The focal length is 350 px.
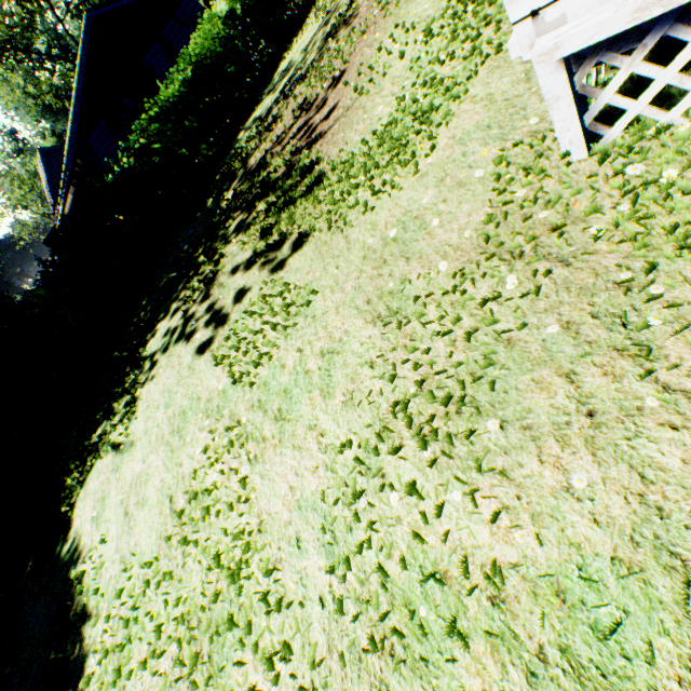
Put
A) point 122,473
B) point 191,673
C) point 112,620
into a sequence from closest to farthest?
point 191,673, point 112,620, point 122,473

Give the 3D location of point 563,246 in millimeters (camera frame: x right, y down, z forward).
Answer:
(1530, -695, 2430)

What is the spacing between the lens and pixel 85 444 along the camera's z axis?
7.66m

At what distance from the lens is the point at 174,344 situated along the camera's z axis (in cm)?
656

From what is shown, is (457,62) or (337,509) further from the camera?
(457,62)

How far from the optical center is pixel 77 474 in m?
7.03

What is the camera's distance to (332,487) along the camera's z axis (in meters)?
2.79

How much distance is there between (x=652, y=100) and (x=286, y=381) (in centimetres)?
368

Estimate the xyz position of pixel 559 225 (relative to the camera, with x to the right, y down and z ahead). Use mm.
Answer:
(1524, -856, 2457)

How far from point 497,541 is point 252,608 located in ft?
7.10

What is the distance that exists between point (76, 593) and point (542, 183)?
707 centimetres

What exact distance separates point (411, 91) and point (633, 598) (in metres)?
5.81

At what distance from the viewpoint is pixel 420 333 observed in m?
2.94

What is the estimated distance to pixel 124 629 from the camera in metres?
3.62

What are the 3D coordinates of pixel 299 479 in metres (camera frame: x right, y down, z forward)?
(-0.40, 1.18, 3.02)

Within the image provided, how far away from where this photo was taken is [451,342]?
261 centimetres

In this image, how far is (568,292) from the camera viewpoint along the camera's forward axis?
88.2 inches

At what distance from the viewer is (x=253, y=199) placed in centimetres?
731

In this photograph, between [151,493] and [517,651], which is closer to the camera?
[517,651]

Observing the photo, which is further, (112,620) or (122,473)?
(122,473)

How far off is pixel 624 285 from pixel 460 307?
1.00m

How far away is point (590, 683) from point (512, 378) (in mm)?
1417

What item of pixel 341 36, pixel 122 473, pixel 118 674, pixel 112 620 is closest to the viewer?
pixel 118 674
